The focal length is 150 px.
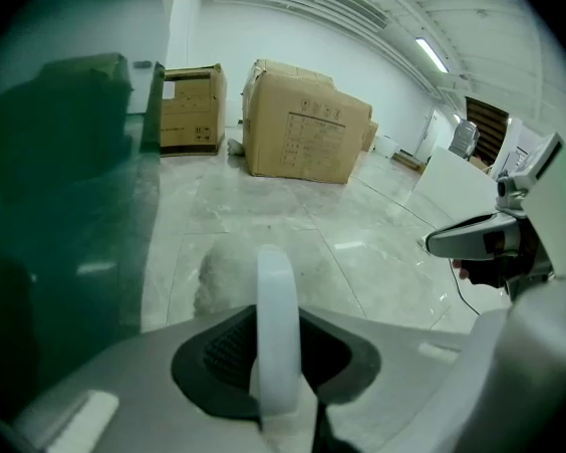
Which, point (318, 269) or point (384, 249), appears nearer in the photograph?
point (318, 269)

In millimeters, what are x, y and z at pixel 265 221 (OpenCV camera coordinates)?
(-53, -15, 458)

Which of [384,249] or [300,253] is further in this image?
[384,249]

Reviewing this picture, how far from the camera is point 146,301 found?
205mm

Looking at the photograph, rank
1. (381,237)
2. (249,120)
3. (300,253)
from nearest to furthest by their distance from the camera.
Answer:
(300,253), (381,237), (249,120)

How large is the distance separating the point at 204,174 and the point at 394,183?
1607 millimetres

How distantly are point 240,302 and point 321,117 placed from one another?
2.390 feet

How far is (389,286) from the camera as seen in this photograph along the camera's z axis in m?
0.35

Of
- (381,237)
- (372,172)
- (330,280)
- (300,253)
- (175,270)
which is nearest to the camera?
(175,270)

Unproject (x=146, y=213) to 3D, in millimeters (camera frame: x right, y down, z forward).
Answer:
(-318, -34, 279)

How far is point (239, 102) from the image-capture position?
1.90 meters

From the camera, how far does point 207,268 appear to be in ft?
0.97

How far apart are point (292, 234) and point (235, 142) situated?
806 mm

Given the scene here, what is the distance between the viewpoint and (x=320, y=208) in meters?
0.58

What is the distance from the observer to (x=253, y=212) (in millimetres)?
481

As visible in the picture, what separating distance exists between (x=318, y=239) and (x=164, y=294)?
1.335 feet

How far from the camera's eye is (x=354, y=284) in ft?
1.12

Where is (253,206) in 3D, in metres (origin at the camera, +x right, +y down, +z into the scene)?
(-0.099, -0.068, 0.505)

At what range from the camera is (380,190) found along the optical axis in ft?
3.19

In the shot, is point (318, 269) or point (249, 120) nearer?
point (318, 269)

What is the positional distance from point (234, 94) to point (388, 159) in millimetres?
3819

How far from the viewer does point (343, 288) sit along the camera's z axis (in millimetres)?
329

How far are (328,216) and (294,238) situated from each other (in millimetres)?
198
